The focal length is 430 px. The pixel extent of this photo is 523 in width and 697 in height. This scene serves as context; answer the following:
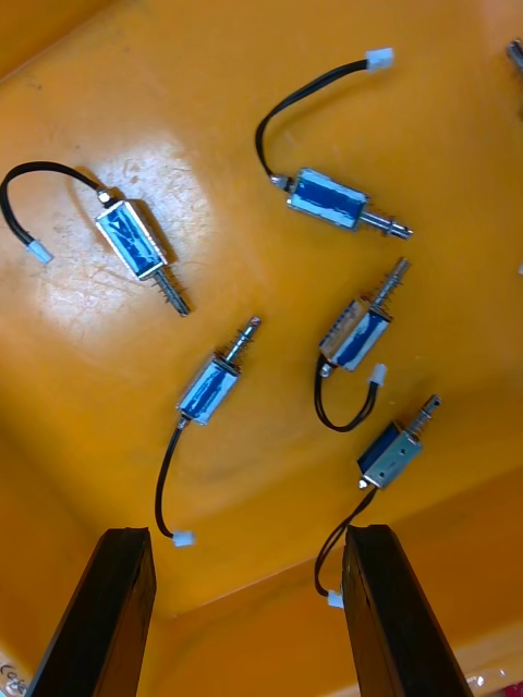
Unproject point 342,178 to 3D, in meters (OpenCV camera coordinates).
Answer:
(0.038, -0.067, 0.178)

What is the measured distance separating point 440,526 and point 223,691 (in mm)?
130

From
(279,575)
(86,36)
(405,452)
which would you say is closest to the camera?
(86,36)

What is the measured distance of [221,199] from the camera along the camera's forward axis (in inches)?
7.13

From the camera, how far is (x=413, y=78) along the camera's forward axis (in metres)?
0.167

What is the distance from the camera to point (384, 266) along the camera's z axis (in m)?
0.188

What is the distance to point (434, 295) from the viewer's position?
191 mm

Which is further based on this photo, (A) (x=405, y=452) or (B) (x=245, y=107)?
(A) (x=405, y=452)

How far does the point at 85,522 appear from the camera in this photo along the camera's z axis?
0.226m

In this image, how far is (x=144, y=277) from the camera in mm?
178

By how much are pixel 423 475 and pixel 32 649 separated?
0.194m

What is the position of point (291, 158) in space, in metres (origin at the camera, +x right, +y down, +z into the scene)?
(0.017, -0.074, 0.176)

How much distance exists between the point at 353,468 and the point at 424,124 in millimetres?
161

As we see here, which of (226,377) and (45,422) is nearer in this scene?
(226,377)

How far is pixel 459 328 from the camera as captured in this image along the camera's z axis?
196mm

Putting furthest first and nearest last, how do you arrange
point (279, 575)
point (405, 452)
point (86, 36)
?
1. point (279, 575)
2. point (405, 452)
3. point (86, 36)

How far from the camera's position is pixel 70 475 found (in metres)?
0.219

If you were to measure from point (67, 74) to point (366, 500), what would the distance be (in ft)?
0.760

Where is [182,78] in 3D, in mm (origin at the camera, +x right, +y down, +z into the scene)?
(-27, -103, 168)

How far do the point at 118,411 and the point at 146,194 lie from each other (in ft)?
0.337

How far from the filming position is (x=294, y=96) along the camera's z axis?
0.146m

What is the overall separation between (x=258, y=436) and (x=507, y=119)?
0.572ft

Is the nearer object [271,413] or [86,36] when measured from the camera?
[86,36]
